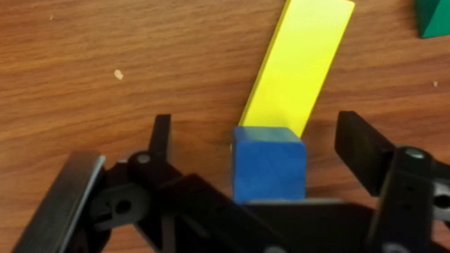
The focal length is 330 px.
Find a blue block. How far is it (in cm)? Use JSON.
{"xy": [269, 171], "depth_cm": 14.4}
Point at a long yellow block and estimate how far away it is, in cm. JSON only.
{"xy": [299, 63], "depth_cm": 17.2}
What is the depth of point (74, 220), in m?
0.087
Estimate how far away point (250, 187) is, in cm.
14.5
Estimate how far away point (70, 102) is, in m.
0.194
